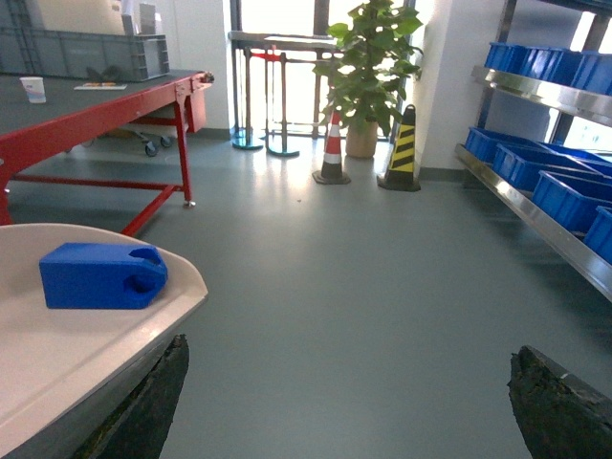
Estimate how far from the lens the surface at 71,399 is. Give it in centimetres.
~23.2 centimetres.
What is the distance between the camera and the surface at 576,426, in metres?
~0.074 metres.
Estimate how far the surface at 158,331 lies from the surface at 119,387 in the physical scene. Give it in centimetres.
~23.6 centimetres.
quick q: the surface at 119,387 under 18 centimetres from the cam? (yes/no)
Yes.
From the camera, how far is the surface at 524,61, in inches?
~89.0 inches.
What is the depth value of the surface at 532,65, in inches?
~85.4 inches.
